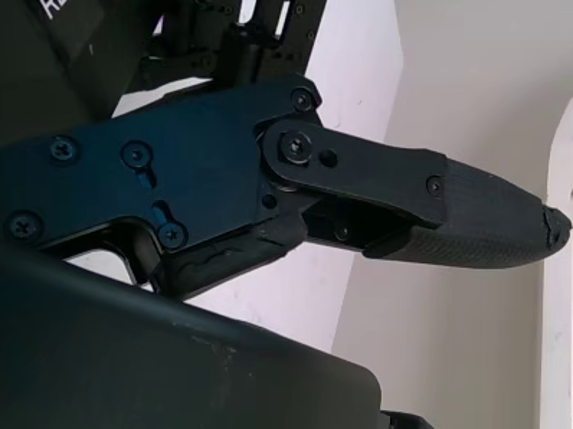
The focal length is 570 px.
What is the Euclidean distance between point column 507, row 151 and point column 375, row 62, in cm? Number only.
40.7
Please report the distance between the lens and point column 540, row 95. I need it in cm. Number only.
106.0
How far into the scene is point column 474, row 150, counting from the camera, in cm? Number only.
105.2
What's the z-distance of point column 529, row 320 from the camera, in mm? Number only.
840
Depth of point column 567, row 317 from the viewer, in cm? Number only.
63.5
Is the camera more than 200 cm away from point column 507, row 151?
No.
